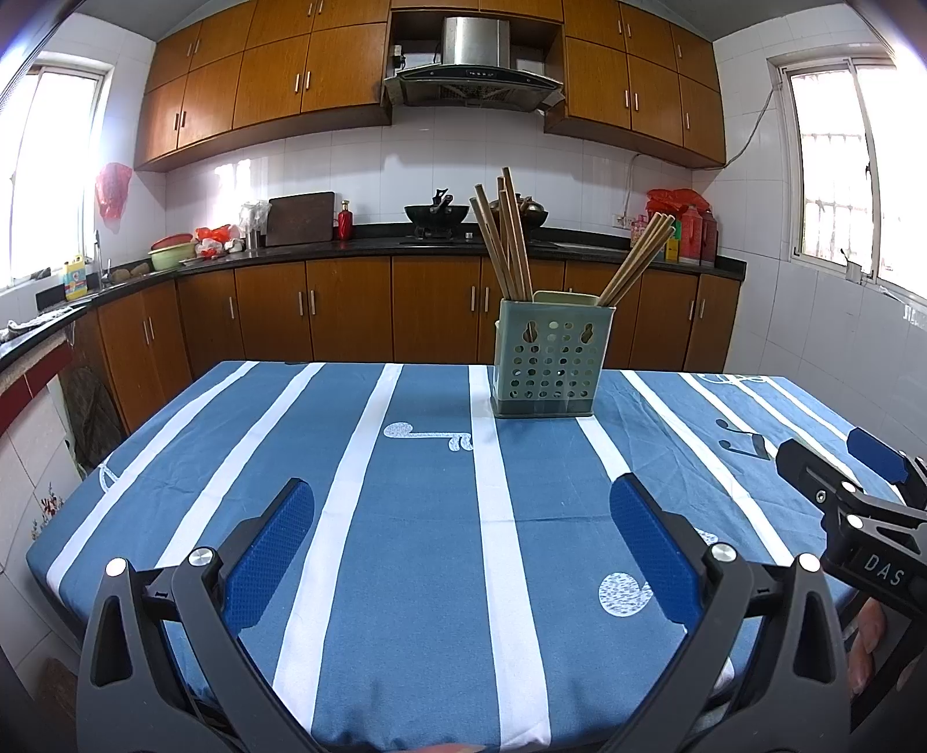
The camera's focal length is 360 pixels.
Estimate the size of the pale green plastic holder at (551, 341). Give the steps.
Physical size ~ 15.4 cm
Edges: (548, 417), (557, 292)
Size in pixels = sqrt((557 - 548)**2 + (417 - 292)**2) = 125 px
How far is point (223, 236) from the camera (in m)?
1.667
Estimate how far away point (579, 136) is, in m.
1.674
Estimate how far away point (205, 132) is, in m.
1.190
